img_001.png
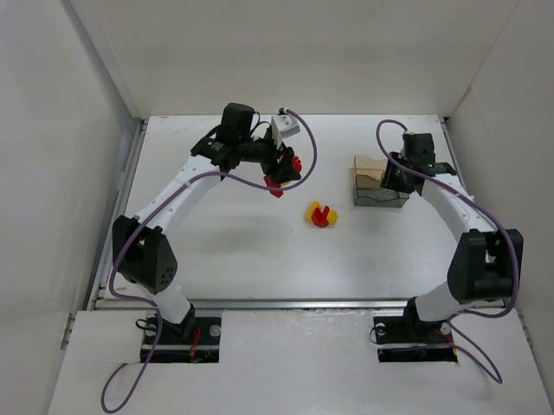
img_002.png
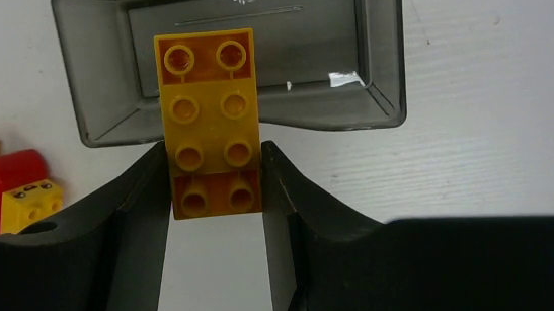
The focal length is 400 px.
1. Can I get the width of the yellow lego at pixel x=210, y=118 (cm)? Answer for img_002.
3.2
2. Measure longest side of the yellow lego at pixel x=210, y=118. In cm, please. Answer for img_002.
6.3
